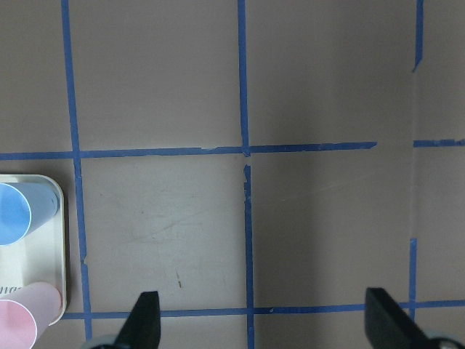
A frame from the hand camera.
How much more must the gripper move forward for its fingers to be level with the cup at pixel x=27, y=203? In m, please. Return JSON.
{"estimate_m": 0.236}
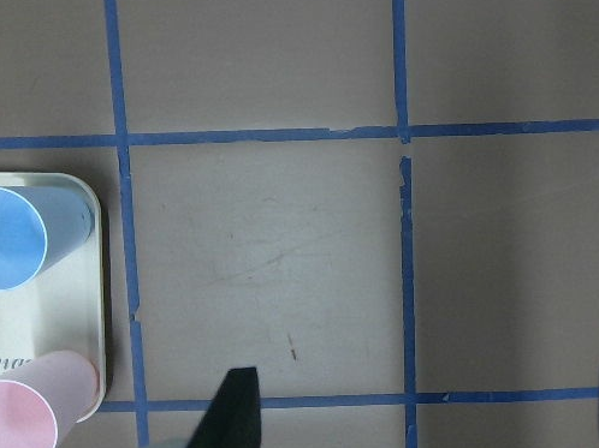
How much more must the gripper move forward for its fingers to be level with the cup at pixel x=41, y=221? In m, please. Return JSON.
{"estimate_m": 0.236}
